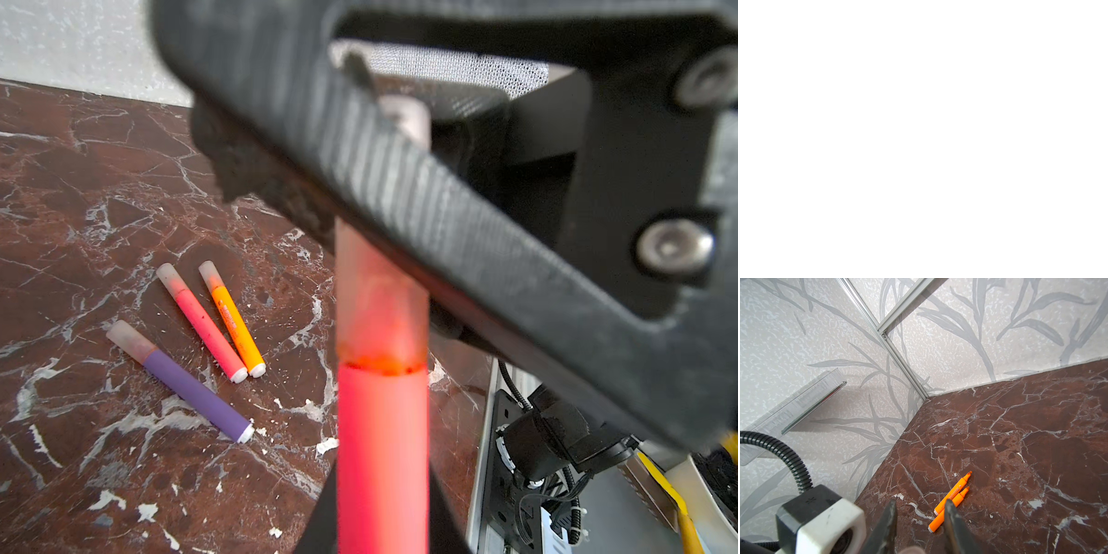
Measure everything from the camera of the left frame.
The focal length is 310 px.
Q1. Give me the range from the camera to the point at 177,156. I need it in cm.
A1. 46.8

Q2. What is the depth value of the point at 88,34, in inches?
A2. 18.1

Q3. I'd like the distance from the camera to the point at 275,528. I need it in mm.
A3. 223

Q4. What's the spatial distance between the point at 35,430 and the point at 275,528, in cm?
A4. 15.9

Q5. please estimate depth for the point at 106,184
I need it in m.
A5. 0.363

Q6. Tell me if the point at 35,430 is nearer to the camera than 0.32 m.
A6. Yes.

